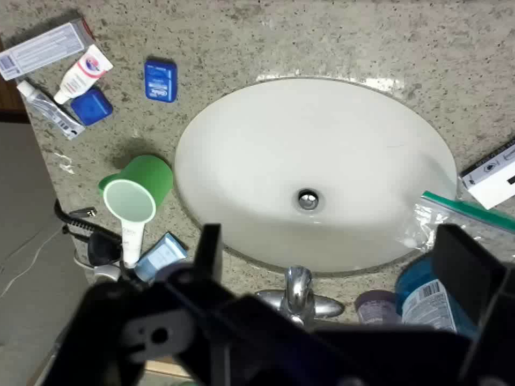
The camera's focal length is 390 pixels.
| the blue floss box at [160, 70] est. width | 1.7 inches |
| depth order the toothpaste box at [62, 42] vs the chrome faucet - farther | the chrome faucet |
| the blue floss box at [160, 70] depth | 20.0 inches |
